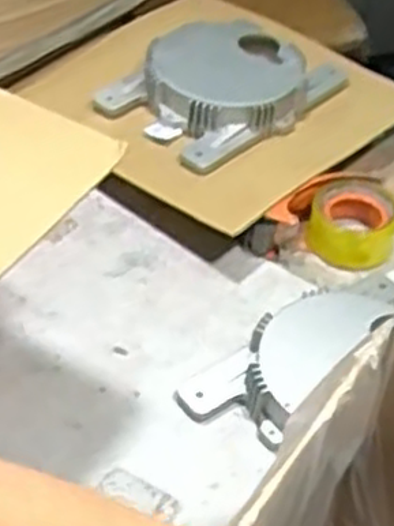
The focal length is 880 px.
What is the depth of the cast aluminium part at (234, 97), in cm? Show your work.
Edges: (92, 103), (345, 76)
True size ~ 30.0 cm
Size in the image = sqrt((345 - 92)**2 + (103 - 76)**2) = 254 px
Depth = focal length * true size / size in the image = 880 * 30.0 / 254 = 103.9 cm
